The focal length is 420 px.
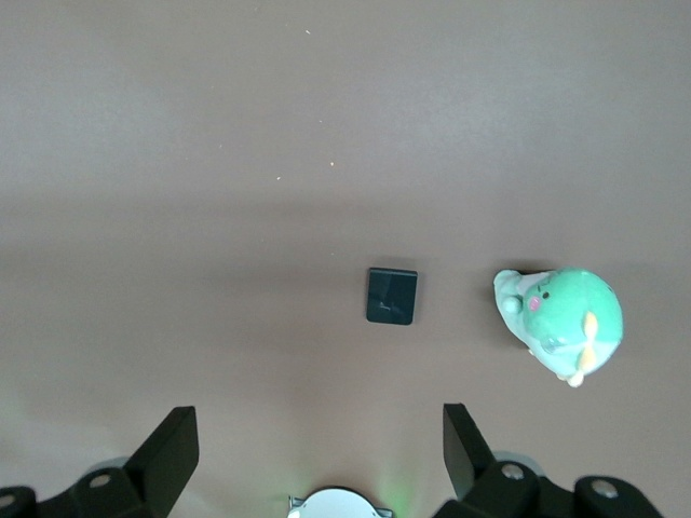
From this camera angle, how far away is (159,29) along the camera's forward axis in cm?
58.7

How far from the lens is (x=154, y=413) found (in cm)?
75.5

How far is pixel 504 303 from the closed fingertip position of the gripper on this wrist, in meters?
0.430

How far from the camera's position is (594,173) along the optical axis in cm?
56.4

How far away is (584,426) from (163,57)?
852 millimetres

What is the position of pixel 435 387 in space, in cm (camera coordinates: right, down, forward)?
(14.1, 20.6, 67.4)

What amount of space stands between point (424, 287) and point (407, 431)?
255mm

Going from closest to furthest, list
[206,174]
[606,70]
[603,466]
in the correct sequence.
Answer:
[606,70] < [206,174] < [603,466]

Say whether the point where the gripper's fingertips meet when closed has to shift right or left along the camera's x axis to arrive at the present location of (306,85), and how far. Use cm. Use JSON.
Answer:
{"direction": "left", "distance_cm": 4.8}

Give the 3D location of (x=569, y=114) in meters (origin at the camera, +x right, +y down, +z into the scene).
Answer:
(0.294, -0.193, 0.549)

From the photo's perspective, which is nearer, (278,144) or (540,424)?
(278,144)

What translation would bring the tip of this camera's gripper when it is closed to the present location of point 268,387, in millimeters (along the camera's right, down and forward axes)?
(-125, 157, 547)

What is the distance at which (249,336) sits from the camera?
2.267 ft

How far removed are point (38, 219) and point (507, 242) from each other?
747 mm

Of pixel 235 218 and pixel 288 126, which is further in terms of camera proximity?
pixel 235 218

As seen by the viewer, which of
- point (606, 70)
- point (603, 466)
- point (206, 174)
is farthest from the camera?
point (603, 466)

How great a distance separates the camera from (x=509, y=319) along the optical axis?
0.562 m

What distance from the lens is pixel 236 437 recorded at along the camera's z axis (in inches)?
29.35

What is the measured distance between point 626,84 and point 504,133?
0.521ft

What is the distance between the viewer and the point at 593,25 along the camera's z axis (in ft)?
1.708

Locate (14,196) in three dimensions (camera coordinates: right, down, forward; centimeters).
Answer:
(-54.6, -10.4, 67.7)

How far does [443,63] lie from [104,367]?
0.749m

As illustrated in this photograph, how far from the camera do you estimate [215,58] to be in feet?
1.926

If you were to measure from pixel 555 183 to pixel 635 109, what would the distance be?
131 mm

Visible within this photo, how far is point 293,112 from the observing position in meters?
0.593

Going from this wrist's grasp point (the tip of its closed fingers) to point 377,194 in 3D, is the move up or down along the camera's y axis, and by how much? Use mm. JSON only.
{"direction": "up", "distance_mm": 156}

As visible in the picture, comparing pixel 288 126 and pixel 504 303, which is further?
pixel 288 126
